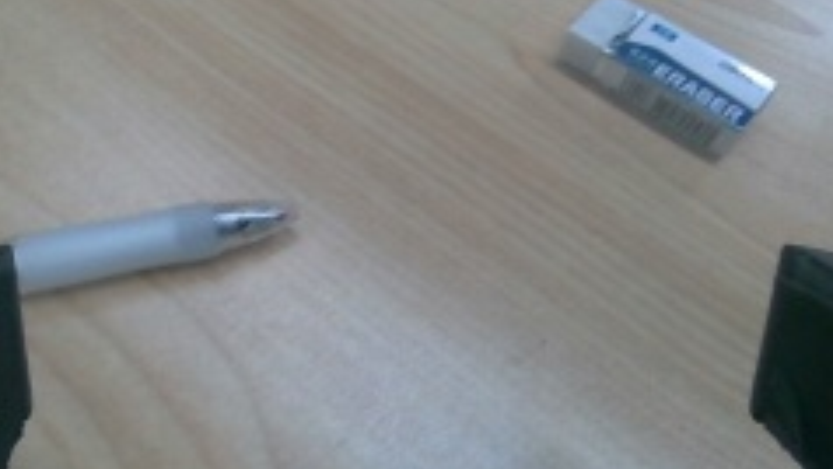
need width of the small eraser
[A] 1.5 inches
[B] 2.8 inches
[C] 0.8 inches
C
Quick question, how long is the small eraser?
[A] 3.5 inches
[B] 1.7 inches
B
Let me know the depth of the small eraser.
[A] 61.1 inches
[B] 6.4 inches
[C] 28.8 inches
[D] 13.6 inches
B
